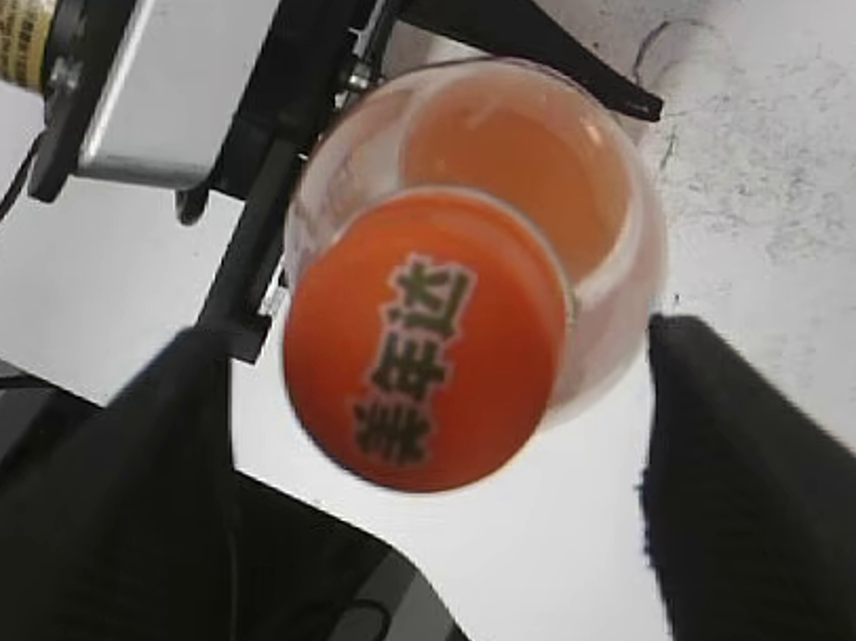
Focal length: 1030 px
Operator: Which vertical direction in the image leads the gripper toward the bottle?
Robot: up
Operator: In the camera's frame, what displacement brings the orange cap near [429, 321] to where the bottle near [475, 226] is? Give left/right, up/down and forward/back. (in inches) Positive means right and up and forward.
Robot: (0.2, 0.4, 0.2)
